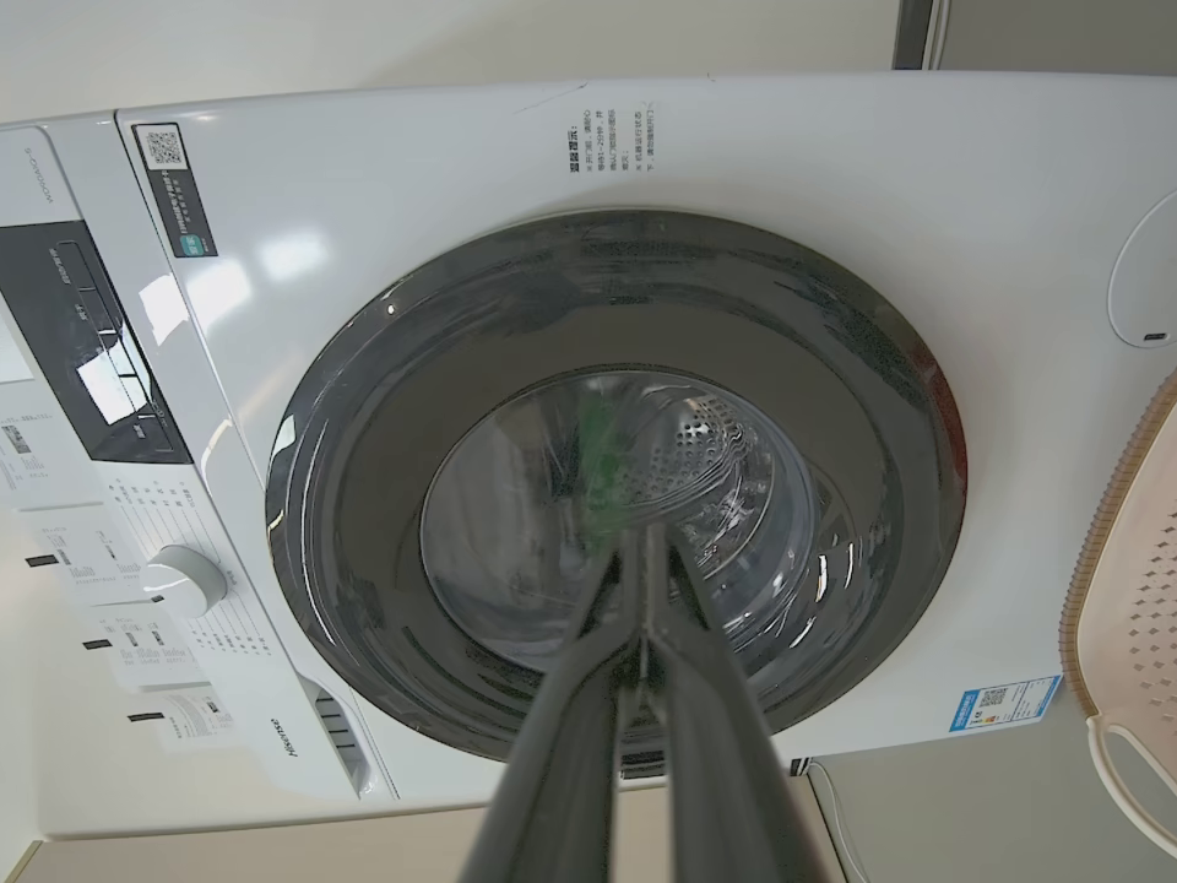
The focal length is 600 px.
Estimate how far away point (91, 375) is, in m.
0.431
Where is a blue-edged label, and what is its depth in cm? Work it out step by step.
Pixel: (1007, 703)
Endpoints: (956, 712), (1052, 695)
Span in the image = √((1052 - 956)² + (712 - 695)²) = 97 px
True span ≈ 11.8 cm
Depth = focal length · true span / span in the image = 600 · 11.8 / 97 = 73.0 cm
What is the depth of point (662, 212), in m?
0.332
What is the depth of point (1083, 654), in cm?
48.6
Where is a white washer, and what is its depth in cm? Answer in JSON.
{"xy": [902, 265], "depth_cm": 41.8}
